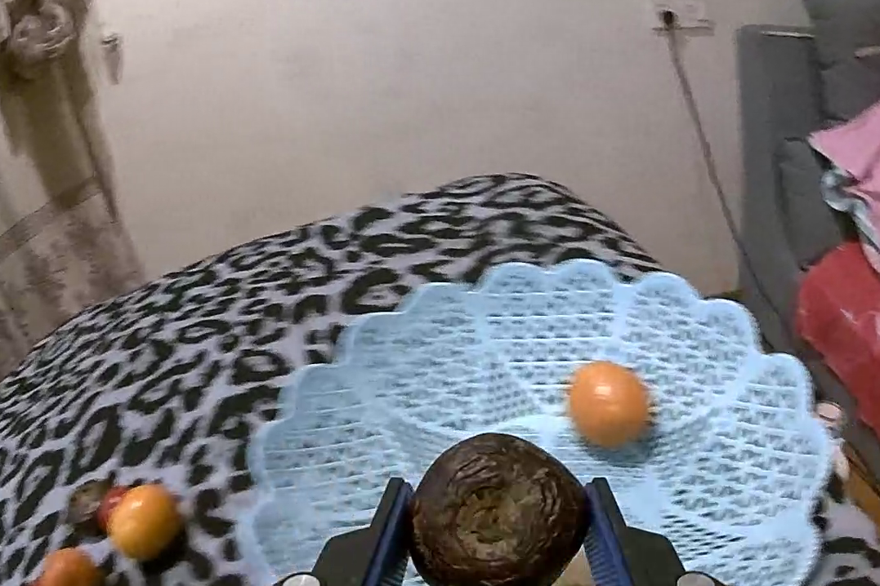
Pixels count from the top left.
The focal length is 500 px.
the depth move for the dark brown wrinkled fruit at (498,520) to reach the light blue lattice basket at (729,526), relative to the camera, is farther
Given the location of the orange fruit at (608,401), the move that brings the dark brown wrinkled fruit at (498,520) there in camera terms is 48 millimeters right, 18 millimeters up and 106 millimeters forward.
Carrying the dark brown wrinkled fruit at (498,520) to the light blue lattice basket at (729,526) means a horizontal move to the right in the frame.
